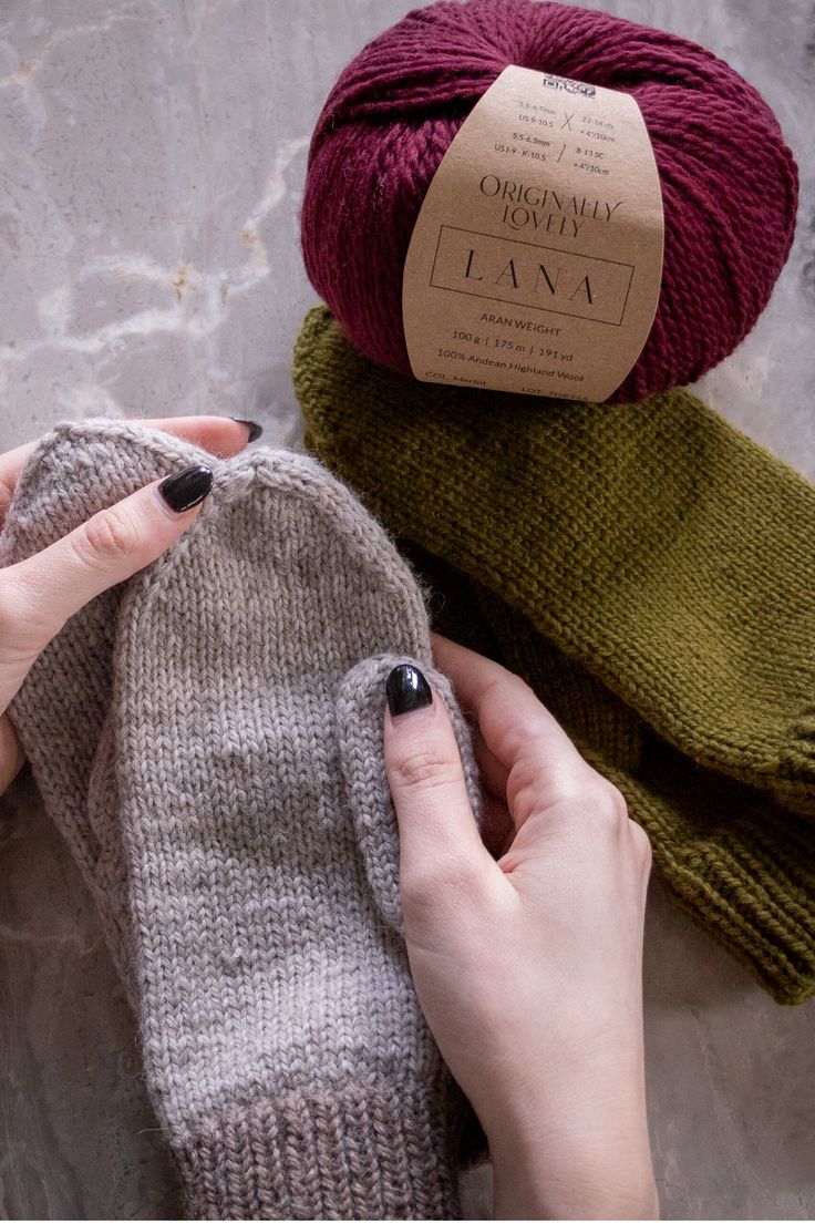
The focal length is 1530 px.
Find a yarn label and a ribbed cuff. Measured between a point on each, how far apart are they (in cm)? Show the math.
Yarn label: at (536, 244), depth ≈ 43.2 cm
Ribbed cuff: at (329, 1157), depth ≈ 45.6 cm
Offset across the image ≈ 27.3 cm
Depth offset = 45.6 − 43.2 = 2.4 cm
Straight-line distance = √(offset across the image² + depth offset²) = √(27.3² + 2.4²) = 27.4 cm
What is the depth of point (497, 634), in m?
0.52
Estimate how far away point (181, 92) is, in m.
0.53
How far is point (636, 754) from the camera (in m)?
0.51
